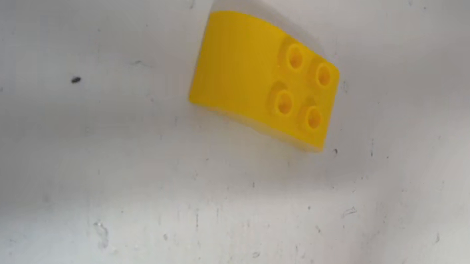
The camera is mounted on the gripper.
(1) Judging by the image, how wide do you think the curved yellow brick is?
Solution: ~35 mm
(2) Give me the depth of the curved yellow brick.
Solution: ~162 mm
